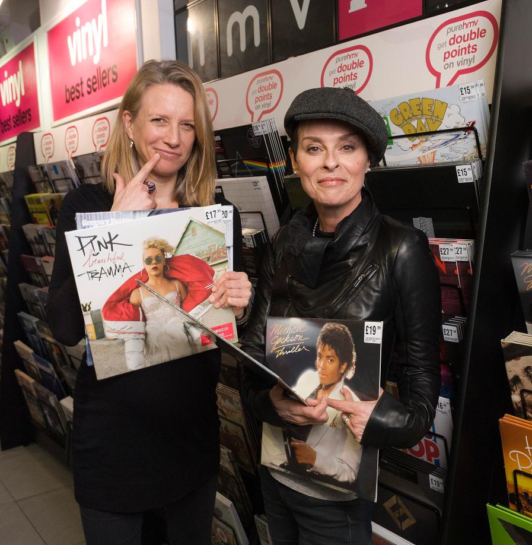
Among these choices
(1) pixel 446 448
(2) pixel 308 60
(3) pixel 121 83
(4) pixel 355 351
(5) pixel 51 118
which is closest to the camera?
(4) pixel 355 351

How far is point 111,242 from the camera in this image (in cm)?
119

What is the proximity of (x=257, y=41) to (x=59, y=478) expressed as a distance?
3.03 metres

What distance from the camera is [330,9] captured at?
1865 millimetres

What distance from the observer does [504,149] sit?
118cm

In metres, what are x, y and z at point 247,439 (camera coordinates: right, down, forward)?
(-0.08, 0.70, 2.13)

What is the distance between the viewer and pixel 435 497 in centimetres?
148

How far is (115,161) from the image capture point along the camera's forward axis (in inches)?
57.4

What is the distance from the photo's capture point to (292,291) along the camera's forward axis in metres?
1.23

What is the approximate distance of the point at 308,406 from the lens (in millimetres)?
1081

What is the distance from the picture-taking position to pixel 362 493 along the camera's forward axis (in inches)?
43.0

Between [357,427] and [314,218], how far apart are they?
1.70ft

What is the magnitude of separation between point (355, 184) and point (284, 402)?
52 cm

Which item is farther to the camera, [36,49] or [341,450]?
[36,49]

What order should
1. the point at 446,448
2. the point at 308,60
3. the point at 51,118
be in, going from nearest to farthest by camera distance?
the point at 446,448 < the point at 308,60 < the point at 51,118

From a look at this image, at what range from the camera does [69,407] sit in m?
3.15

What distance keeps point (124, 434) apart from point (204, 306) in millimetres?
423

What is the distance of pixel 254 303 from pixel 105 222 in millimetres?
430

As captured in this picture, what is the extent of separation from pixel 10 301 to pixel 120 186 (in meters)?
2.77

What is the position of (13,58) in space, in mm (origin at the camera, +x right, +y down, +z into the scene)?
(-2190, -1858, 4429)

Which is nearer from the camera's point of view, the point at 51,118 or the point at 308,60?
the point at 308,60

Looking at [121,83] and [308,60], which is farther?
[121,83]

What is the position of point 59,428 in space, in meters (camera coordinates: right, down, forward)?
(-1.41, 1.07, 3.50)
